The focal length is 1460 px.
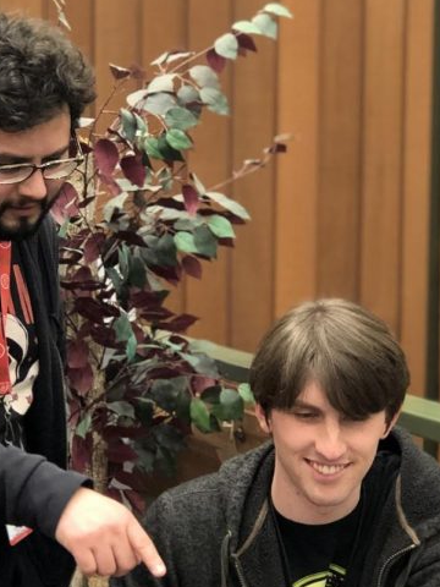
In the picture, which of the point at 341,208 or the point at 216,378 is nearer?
the point at 216,378

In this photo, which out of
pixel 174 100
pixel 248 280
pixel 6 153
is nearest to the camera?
pixel 6 153

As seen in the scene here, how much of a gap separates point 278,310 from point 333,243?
28 cm

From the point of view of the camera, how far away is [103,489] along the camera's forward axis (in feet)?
9.58

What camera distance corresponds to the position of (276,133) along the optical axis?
181 inches

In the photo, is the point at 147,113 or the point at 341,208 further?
the point at 341,208

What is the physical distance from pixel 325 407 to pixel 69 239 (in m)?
1.16

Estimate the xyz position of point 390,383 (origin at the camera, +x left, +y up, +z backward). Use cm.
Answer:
(-21, -11, -182)

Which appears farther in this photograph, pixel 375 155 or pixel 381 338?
pixel 375 155

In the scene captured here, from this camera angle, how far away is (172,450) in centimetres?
304

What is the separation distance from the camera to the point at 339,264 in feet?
15.6

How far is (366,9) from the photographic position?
4.69 meters

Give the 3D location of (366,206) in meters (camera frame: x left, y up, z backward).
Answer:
(-0.47, 0.28, -4.75)

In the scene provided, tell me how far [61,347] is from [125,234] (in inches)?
29.8

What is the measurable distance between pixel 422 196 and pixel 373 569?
3.05 metres

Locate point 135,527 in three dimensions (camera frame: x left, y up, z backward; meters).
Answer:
(0.09, -0.24, -1.46)

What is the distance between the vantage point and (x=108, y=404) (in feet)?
9.48

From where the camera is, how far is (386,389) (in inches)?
71.5

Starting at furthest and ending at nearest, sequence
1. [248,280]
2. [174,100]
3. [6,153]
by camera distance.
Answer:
[248,280]
[174,100]
[6,153]

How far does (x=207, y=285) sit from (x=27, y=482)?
3.08 metres

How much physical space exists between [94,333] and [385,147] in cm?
215

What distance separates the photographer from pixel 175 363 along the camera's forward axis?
9.62 ft

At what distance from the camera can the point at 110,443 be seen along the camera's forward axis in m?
2.91
